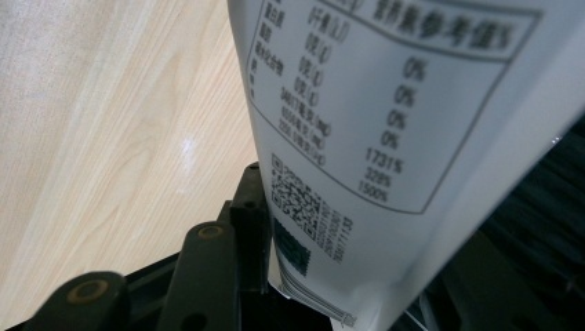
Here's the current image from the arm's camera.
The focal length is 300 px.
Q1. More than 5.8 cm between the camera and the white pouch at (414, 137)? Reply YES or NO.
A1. NO.

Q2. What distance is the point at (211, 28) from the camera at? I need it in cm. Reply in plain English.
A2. From where the picture was taken, the point at (211, 28) is about 22 cm away.

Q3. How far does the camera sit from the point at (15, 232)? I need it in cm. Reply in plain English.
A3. Looking through the camera, the point at (15, 232) is about 21 cm away.

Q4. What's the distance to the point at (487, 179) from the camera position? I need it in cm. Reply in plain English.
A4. The point at (487, 179) appears at a camera distance of 4 cm.

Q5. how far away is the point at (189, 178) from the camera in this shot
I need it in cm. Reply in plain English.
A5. The picture puts the point at (189, 178) at a depth of 34 cm.

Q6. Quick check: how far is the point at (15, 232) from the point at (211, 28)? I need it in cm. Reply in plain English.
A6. The distance from the point at (15, 232) to the point at (211, 28) is 20 cm.

